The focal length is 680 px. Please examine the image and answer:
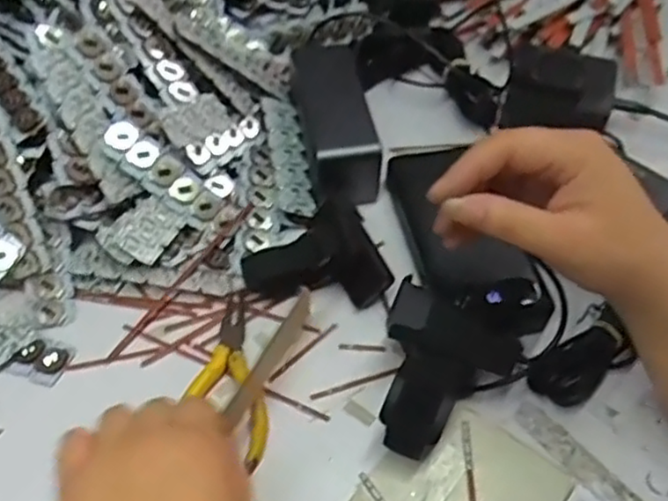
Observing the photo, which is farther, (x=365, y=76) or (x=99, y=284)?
(x=365, y=76)

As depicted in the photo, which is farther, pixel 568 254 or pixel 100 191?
pixel 100 191

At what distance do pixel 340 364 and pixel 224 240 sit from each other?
0.123 meters

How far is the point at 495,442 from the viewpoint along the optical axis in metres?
0.385

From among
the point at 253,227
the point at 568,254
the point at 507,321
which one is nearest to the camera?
the point at 568,254

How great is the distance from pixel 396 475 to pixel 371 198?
21.3 centimetres

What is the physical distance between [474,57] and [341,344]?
350 millimetres

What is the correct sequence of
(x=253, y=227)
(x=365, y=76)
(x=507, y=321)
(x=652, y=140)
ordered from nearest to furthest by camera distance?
1. (x=507, y=321)
2. (x=253, y=227)
3. (x=652, y=140)
4. (x=365, y=76)

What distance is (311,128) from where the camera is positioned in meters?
0.485

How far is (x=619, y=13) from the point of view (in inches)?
24.74

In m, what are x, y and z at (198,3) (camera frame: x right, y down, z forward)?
(-0.104, -0.188, 0.527)

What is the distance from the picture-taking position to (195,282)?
0.453 meters

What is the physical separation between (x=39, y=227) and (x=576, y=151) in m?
0.333

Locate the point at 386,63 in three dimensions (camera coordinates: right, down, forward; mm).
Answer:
(45, -162, 602)

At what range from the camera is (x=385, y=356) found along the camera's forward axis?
1.401ft

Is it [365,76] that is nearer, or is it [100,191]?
[100,191]

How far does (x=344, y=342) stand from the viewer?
1.434 ft

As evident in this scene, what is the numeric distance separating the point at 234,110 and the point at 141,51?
7.8 cm

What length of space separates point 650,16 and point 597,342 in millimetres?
363

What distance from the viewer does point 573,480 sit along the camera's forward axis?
1.251ft

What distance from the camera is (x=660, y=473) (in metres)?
0.385

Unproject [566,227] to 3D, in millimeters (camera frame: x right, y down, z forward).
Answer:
(111, -11, 330)

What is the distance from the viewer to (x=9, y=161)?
437 millimetres
